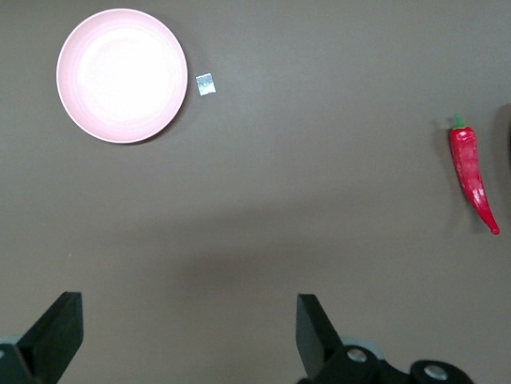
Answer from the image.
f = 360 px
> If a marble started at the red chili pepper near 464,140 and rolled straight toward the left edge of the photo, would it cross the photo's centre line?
Yes
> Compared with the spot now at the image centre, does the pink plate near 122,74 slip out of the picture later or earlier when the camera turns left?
Later
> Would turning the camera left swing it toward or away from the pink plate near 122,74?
Toward
